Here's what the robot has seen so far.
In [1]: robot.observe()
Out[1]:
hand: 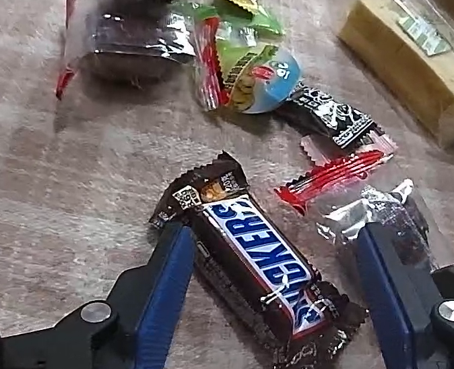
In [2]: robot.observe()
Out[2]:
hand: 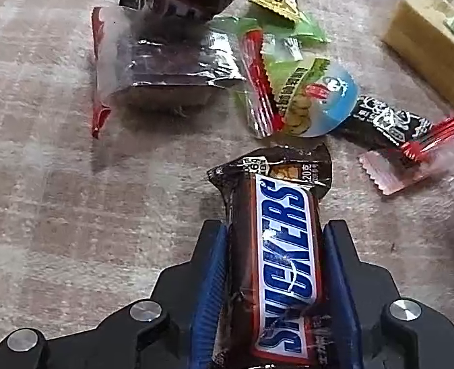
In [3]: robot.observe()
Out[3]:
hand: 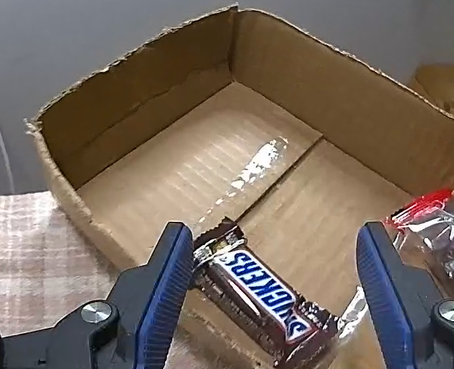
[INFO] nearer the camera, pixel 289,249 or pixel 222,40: pixel 289,249
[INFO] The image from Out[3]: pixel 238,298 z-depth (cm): 18.7
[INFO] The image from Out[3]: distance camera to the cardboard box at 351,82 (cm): 24.5
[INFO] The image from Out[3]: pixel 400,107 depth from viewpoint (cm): 23.2
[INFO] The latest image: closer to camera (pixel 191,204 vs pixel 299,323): pixel 299,323
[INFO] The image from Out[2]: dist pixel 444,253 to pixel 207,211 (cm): 9.8
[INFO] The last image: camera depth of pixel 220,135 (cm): 26.7
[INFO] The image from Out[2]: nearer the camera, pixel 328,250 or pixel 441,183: pixel 328,250
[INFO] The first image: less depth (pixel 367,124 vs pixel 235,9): pixel 367,124
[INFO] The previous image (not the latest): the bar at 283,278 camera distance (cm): 10.5
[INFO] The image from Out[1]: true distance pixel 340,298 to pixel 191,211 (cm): 6.1
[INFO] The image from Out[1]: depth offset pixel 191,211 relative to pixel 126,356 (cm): 6.5
